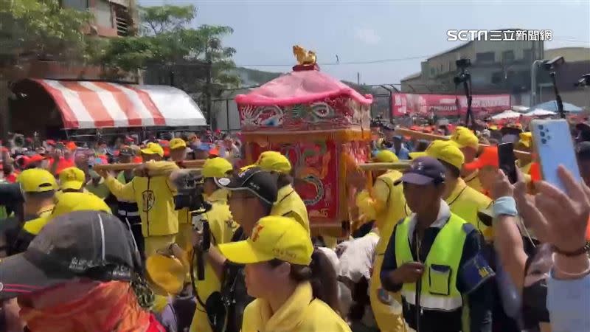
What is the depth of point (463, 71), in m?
7.133
